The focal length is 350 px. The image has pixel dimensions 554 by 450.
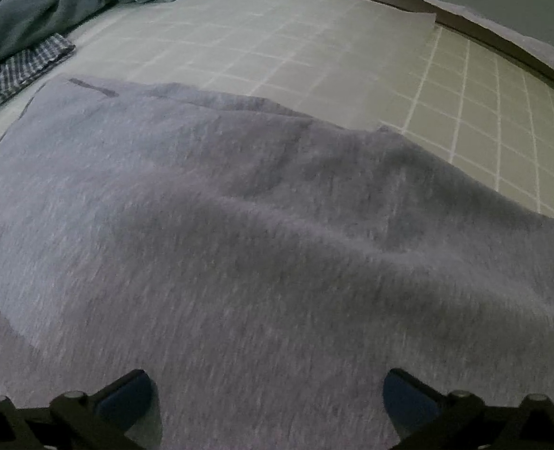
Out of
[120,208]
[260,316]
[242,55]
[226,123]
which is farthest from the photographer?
[242,55]

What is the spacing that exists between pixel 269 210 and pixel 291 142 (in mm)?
61

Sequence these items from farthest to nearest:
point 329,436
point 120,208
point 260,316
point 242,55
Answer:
point 242,55
point 120,208
point 260,316
point 329,436

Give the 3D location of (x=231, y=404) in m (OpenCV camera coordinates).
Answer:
(-0.019, 0.072, 0.130)

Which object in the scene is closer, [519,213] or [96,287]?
[96,287]

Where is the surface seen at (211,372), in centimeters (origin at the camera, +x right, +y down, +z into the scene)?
(-2.8, 6.1, 13.7)

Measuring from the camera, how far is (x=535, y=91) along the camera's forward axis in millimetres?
309

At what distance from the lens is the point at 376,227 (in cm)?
18.4

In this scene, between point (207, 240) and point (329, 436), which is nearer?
point (329, 436)

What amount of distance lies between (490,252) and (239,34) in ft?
0.97

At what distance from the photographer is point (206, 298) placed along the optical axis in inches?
6.15

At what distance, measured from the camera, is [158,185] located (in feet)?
0.63

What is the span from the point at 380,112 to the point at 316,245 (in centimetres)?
13.8

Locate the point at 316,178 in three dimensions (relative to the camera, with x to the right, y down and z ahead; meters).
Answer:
(0.022, -0.027, 0.204)

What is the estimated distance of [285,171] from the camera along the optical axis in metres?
0.21

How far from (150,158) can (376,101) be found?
0.17m

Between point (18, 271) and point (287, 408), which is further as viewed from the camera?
point (18, 271)

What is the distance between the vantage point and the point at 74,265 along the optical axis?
0.17 metres

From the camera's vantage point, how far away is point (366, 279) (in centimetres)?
16.0

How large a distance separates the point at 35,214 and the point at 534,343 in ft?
1.00

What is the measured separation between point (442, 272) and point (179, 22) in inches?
14.58

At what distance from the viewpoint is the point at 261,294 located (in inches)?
6.20

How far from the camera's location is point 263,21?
342 millimetres
